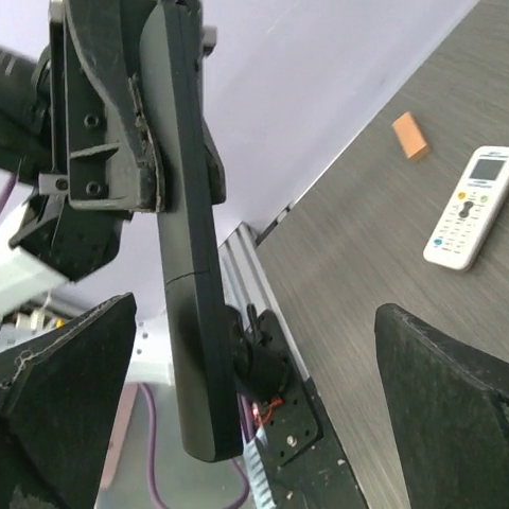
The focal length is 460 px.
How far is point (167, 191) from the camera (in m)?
0.149
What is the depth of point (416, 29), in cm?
66.5
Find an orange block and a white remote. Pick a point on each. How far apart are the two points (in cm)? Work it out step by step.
Orange block: at (414, 143), depth ≈ 55.0 cm
White remote: at (495, 163), depth ≈ 44.2 cm
Difference in the image plane ≈ 6.3 cm
Depth difference = 55.0 − 44.2 = 10.8 cm
Straight-line distance = √(difference in the image plane² + depth difference²) = √(6.3² + 10.8²) = 12.5 cm
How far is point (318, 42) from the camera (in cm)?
64.5
